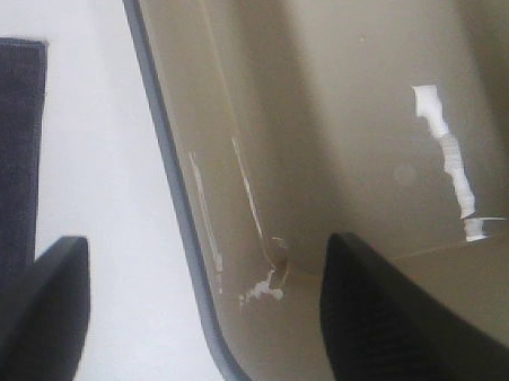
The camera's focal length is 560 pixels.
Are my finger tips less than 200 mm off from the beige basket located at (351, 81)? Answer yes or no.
No.
